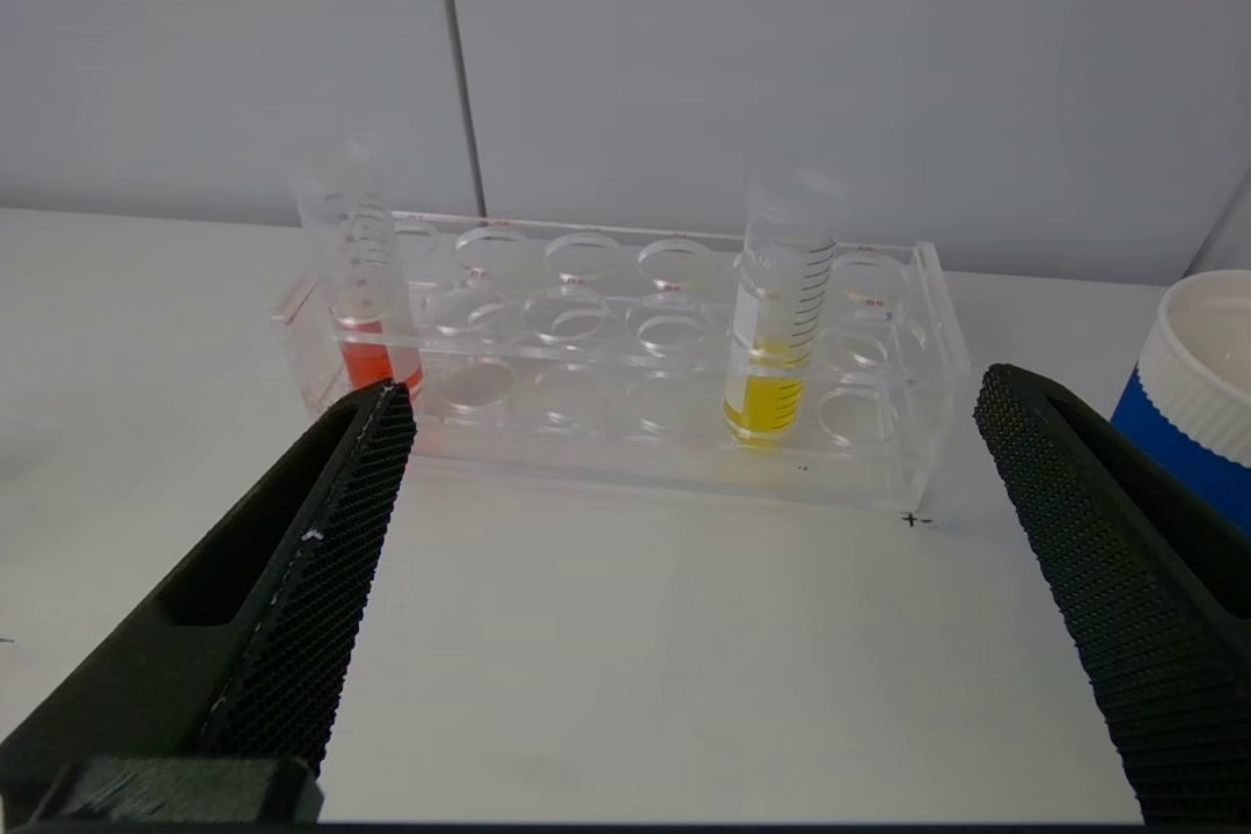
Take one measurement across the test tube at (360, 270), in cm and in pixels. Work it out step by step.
Actual size ~ 2.9 cm
Endpoints: (318, 280), (401, 262)
Size in the image = sqrt((401 - 318)**2 + (280 - 262)**2) = 85 px
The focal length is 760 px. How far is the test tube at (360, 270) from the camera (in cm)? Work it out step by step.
Distance = focal length * actual size / size in the image = 760 * 2.9 / 85 = 25.9 cm
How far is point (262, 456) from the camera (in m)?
0.311
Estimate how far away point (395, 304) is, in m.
0.274
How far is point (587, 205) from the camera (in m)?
0.425
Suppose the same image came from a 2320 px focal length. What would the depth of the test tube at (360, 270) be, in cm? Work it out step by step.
Distance = focal length * actual size / size in the image = 2320 * 2.9 / 85 = 79.2 cm
